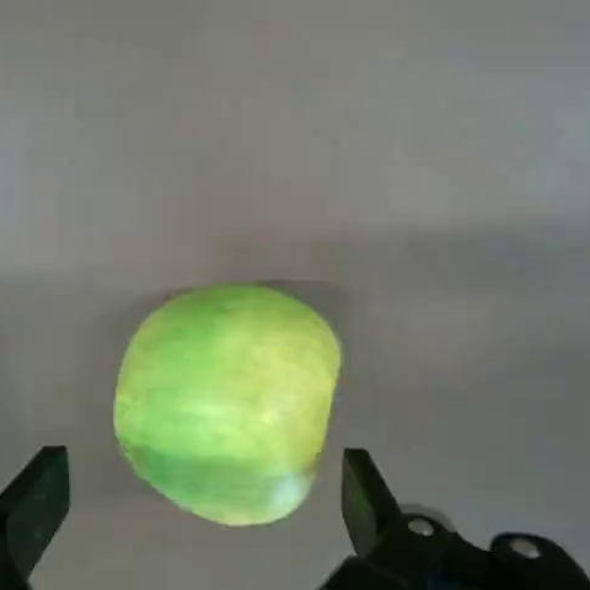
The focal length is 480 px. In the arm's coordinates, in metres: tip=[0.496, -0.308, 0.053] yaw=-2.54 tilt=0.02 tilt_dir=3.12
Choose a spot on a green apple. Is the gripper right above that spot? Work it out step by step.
Green apple: pixel (228, 403)
Where the gripper would land: (207, 456)
Offset right in the image ~ 0.007 m
Offset up in the image ~ 0.024 m
Image right, in the arm's axes = (cos(yaw), sin(yaw)) = (cos(-2.54), sin(-2.54)) = (-0.824, -0.566)
Image up, in the arm's axes = (-sin(yaw), cos(yaw)) = (0.566, -0.824)
Move = offset right * image right + offset up * image up = 0.007 * (-0.824, -0.566) + 0.024 * (0.566, -0.824) = (0.008, -0.024) m
Target = tip + move = (0.496, -0.308) + (0.008, -0.024) = (0.504, -0.332) m
Distance to move = sqrt(0.008**2 + (-0.024)**2) = 0.025 m
Lined up (within 0.02 m)? 0.025 >= 0.02, so no
